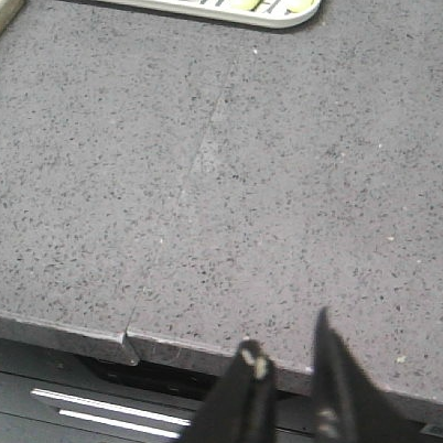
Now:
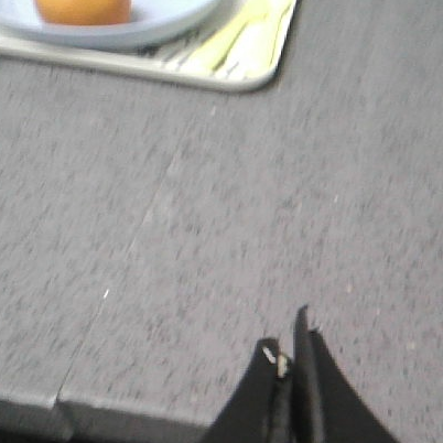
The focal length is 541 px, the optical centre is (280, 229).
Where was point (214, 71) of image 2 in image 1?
[256, 6]
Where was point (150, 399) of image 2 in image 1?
[207, 337]
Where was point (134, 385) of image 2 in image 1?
[192, 325]
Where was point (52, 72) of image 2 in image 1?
[94, 11]
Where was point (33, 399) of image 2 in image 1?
[104, 334]
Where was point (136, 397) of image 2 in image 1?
[194, 335]
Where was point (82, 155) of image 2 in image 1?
[129, 101]
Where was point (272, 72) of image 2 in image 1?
[316, 7]
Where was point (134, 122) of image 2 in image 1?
[178, 65]
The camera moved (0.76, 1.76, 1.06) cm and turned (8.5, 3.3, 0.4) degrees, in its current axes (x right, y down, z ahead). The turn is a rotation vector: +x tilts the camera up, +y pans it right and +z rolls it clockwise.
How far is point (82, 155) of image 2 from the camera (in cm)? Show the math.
Match in image 1: (129, 101)
Lens distortion: small
With the camera's turn undone = (129, 101) rotated by (-8.5, -3.3, -0.4) degrees = (98, 183)
Disparity in y = 183 - 155 = 28 px
Pixels from centre = 183 - 229 = -46 px
Depth = (focal length * move down - pixels from centre * move ahead) / disparity = (541 * 1.76 - (-46) * 1.06) / 28 = (952.16 - (-48.76)) / 28 = 1000.92 / 28 = 35.7 cm
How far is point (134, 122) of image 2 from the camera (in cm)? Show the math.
Match in image 1: (178, 65)
Lens distortion: small
With the camera's turn undone = (178, 65) rotated by (-8.5, -3.3, -0.4) degrees = (148, 149)
Disparity in y = 149 - 122 = 27 px
Pixels from centre = 149 - 229 = -80 px
Depth = (focal length * move down - pixels from centre * move ahead) / disparity = (541 * 1.76 - (-80) * 1.06) / 27 = (952.16 - (-84.8)) / 27 = 1036.96 / 27 = 38.4 cm
